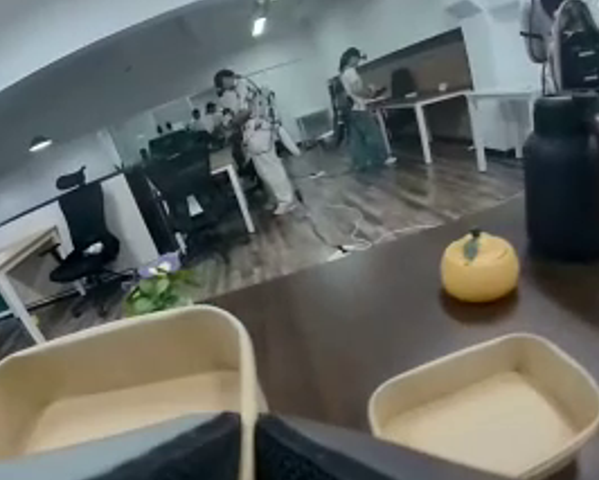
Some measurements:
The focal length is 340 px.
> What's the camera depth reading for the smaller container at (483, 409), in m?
0.27
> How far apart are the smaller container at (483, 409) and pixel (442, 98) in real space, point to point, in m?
3.93
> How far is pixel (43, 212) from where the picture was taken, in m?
2.62
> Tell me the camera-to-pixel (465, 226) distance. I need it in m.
0.61
